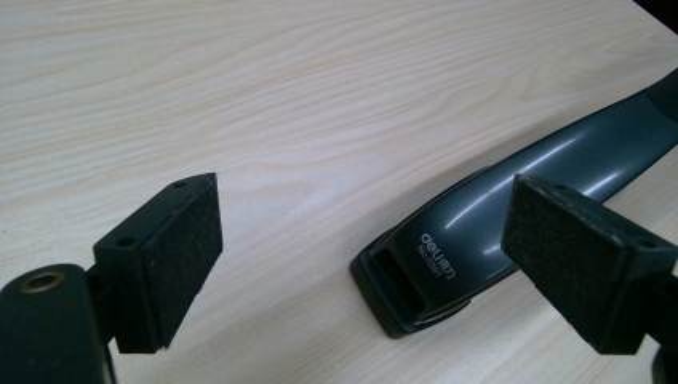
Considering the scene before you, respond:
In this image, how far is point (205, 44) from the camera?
0.24m

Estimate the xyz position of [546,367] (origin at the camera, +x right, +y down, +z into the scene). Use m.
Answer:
(0.107, 0.091, 0.179)

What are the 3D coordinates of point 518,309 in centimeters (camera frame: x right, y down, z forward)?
(10.0, 6.5, 19.2)

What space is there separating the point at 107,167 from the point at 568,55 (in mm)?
399

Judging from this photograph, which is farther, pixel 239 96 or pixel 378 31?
pixel 378 31

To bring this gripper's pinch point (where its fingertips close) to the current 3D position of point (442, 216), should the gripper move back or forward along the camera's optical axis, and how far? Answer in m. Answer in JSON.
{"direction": "forward", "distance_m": 0.046}

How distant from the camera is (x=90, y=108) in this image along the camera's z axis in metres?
0.20

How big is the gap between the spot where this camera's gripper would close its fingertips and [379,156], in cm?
11.8

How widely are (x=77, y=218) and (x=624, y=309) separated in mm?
210

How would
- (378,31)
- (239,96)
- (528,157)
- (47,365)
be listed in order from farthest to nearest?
(378,31) → (239,96) → (528,157) → (47,365)

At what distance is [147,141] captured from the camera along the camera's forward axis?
197mm

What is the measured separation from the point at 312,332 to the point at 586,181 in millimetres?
151

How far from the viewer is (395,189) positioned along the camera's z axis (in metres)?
0.21

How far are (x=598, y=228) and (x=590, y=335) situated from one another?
2.4 cm

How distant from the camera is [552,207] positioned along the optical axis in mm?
85

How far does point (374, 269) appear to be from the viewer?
0.565ft

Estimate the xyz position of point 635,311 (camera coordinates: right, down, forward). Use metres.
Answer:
(0.060, 0.024, 0.069)

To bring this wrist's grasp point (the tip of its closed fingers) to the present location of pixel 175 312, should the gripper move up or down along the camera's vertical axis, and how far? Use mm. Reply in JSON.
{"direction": "down", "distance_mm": 25}

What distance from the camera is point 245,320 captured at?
0.16m

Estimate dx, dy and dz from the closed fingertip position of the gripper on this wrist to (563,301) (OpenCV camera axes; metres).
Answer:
(0.045, 0.025, -0.028)

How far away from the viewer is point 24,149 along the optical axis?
0.18 metres

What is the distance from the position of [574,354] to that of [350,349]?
0.12 metres

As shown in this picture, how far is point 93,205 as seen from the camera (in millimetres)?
173

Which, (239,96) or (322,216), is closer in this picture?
(322,216)

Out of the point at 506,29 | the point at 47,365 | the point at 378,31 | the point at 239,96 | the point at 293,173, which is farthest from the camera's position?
the point at 506,29

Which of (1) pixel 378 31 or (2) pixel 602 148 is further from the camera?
(1) pixel 378 31

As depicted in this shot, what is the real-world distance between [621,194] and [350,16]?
25.3cm
